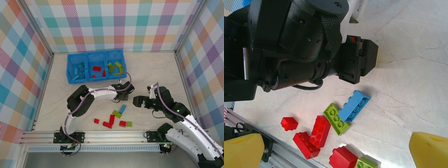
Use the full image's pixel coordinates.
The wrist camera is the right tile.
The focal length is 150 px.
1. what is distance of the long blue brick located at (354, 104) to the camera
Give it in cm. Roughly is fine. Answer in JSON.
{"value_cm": 27}
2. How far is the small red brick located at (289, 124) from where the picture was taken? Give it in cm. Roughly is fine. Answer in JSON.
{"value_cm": 37}
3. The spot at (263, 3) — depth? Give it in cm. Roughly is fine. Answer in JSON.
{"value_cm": 9}
